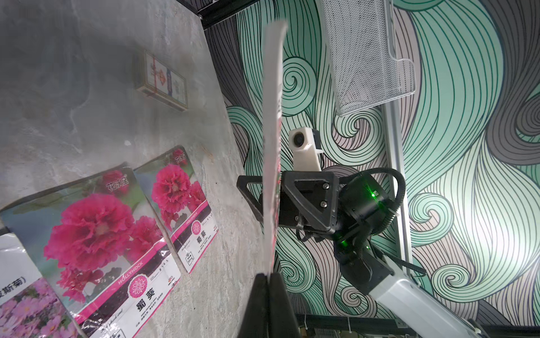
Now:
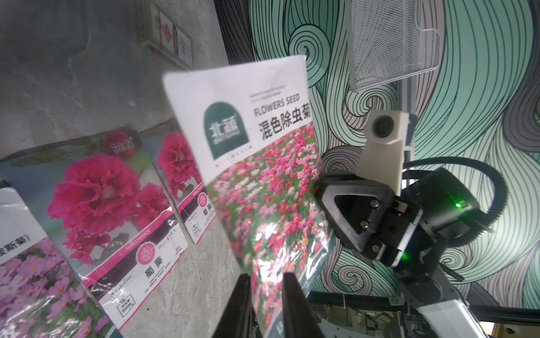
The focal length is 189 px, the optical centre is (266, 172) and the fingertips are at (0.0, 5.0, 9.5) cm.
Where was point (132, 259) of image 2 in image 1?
[124, 293]
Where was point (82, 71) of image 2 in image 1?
[82, 120]
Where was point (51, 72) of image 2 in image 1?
[54, 124]
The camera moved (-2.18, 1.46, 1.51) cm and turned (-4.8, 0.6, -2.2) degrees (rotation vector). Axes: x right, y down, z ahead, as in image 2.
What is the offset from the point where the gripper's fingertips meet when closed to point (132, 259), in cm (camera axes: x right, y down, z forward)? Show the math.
Same point in image 1: (124, 293)
Lens distortion: small
With the camera's turn undone = (124, 293) rotated by (4.8, -0.6, 2.2) degrees = (124, 267)
Shift in x = 124 − 132 = -8 px, too small to triangulate
Estimated depth ≈ 21.3 cm
Right of the camera ≈ -15.1 cm
Down from the camera ≈ 9.2 cm
Offset = (right, down, depth) − fingertips = (-15.1, 9.2, 21.3) − (0.0, 5.0, 9.5) = (-15.1, 4.2, 11.8) cm
Would closing now pinch that exact spot? no
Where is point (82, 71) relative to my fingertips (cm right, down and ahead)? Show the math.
Same point in image 1: (82, 120)
Lens distortion: small, but non-square pixels can throw off triangulation
Estimated depth ≈ 18.8 cm
Right of the camera ≈ -18.3 cm
Down from the camera ≈ -9.4 cm
Offset = (right, down, depth) − fingertips = (-18.3, -9.4, 18.8) − (0.0, 5.0, 9.5) = (-18.3, -14.4, 9.3) cm
Would closing now pinch that exact spot? no
